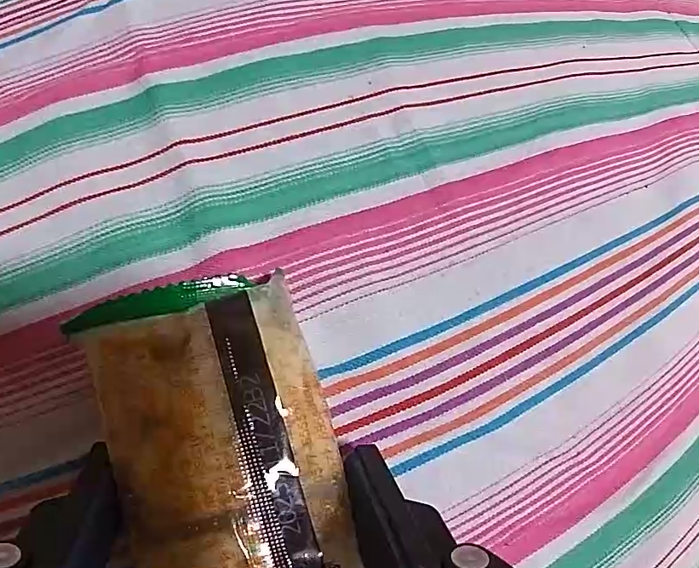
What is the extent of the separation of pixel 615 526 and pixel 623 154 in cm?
16.0

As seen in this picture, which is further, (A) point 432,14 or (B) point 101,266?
(A) point 432,14

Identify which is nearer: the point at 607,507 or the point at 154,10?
the point at 607,507

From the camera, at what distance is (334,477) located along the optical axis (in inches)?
4.14

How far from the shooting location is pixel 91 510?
3.18 inches

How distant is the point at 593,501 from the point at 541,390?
0.046m

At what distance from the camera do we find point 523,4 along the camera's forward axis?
241 mm

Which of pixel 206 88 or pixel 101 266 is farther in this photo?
pixel 206 88

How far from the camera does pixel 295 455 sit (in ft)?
0.344

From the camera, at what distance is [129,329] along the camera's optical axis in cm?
10.5

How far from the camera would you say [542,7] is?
246mm

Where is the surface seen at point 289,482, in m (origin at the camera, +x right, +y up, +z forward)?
(-0.011, -0.041, 0.102)

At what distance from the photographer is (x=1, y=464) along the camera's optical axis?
0.397ft

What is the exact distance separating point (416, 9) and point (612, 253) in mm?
135

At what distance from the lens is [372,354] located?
0.159 meters

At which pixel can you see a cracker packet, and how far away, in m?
[226,513], 0.096 m

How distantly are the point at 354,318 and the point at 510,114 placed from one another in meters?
0.116

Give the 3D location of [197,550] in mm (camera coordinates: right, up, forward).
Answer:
(-29, -54, 93)
